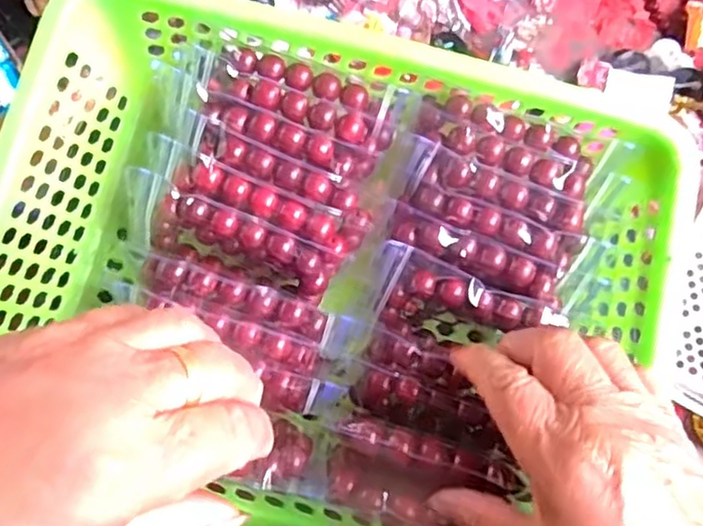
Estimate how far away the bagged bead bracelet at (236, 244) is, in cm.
34.0
